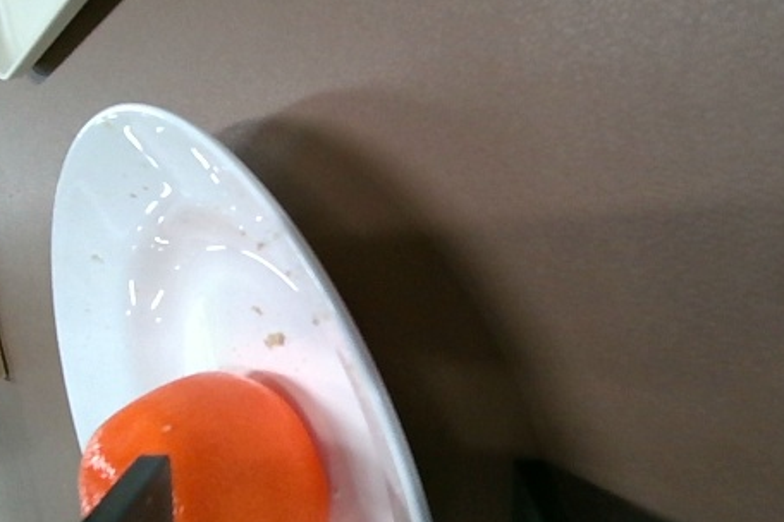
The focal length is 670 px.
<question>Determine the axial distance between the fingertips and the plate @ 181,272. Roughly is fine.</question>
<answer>8cm forward.</answer>
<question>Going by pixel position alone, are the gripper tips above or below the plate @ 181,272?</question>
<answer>Below.</answer>
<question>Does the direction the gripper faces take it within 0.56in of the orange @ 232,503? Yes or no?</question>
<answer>No</answer>
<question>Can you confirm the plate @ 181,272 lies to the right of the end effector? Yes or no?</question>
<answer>No</answer>
